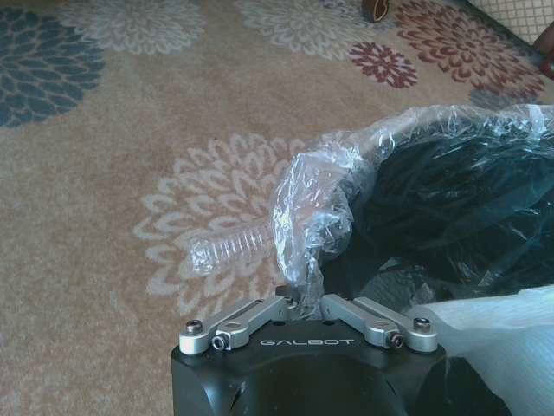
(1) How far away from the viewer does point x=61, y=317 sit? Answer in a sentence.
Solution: From the viewpoint of this photo, point x=61, y=317 is 44.9 centimeters away.
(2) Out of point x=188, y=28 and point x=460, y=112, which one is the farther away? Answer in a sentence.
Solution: Between point x=188, y=28 and point x=460, y=112, the more distant from the lens is point x=188, y=28.
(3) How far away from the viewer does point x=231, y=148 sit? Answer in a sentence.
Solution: Along the camera's viewing axis, point x=231, y=148 is 68.3 centimeters out.
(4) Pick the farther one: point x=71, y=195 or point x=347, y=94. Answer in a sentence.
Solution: Comparing point x=71, y=195 with point x=347, y=94, the object at greater depth is point x=347, y=94.
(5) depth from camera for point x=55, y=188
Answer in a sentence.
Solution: The z-distance from the camera to point x=55, y=188 is 54.8 centimeters.
